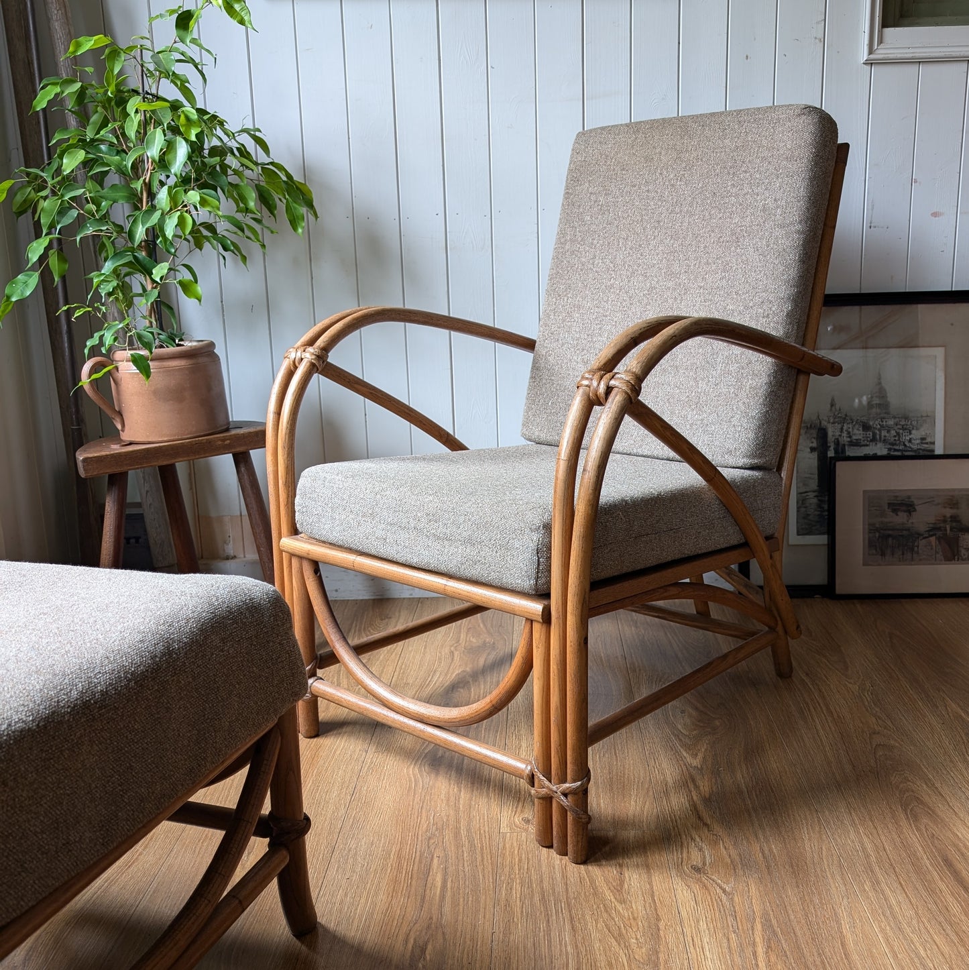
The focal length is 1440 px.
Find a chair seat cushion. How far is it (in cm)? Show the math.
Location: (517, 514)
Edge pixels: (296, 510), (777, 514)
Apparent span = √((777 − 296)² + (514 − 510)²) = 481 px
Real span ≈ 67.1 cm
Depth = focal length × real span / apparent span = 1440 × 67.1 / 481 = 200.9 cm
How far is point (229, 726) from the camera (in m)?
1.610
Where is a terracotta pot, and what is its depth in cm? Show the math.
Location: (164, 395)
Edge pixels: (88, 395), (224, 393)
Apparent span = √((224 − 88)² + (395 − 393)²) = 136 px
Real span ≈ 23.5 cm
Depth = focal length × real span / apparent span = 1440 × 23.5 / 136 = 248.8 cm
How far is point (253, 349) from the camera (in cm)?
282.7
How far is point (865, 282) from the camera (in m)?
2.730
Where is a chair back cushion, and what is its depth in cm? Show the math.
Location: (691, 265)
Edge pixels: (623, 451), (743, 111)
Apparent span = √((743 − 623)² + (451 − 111)²) = 361 px
Real span ≈ 58.1 cm
Depth = focal length × real span / apparent span = 1440 × 58.1 / 361 = 231.8 cm
